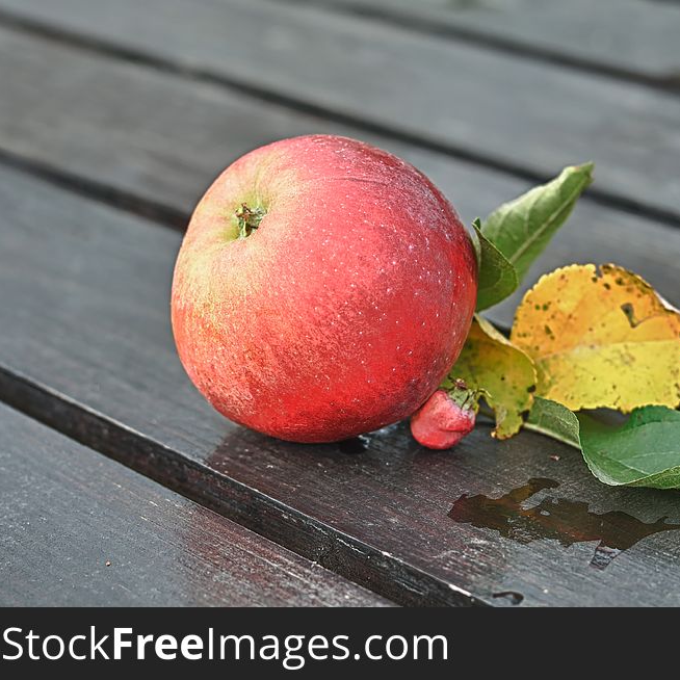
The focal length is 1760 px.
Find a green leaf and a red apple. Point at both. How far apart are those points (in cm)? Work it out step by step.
Green leaf: pixel (670, 455), depth: about 42.0 cm
Red apple: pixel (321, 289), depth: about 39.1 cm
Gap across the image: about 9.0 cm
Depth gap = 42.0 - 39.1 = 2.9 cm
Total distance = sqrt(gap across the image^2 + depth gap^2) = sqrt(9.0^2 + 2.9^2) = 9.5 cm
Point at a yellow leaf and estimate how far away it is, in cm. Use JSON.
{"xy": [608, 341], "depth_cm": 44.0}
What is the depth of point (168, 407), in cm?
45.4
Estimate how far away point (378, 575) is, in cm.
39.3
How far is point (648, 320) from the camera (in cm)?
43.7
